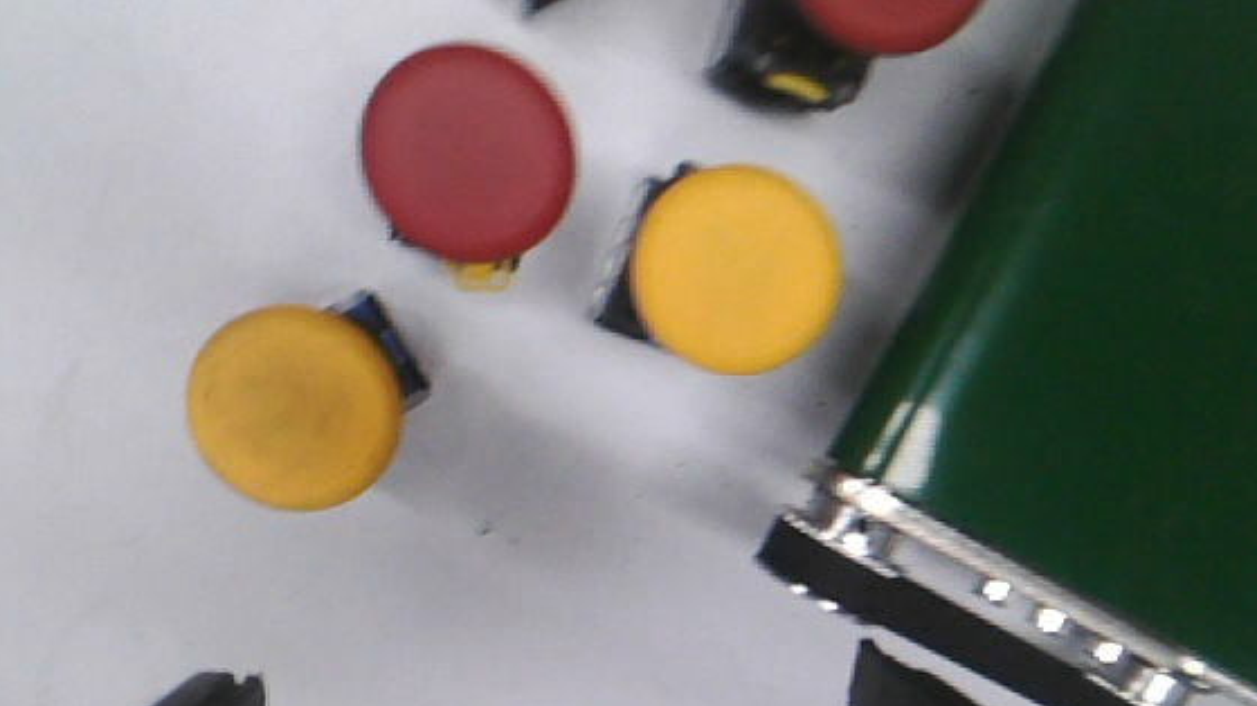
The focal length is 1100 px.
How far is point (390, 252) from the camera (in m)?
0.266
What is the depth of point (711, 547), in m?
0.285
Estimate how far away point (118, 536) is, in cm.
27.3
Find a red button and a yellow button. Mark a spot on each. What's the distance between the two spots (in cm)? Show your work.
Red button: at (471, 160), depth ≈ 19.2 cm
Yellow button: at (295, 401), depth ≈ 19.7 cm
Gap in the image plane ≈ 5.2 cm
Depth gap = 19.7 - 19.2 = 0.5 cm
Straight-line distance = √(gap in the image plane² + depth gap²) = √(5.2² + 0.5²) = 5.2 cm
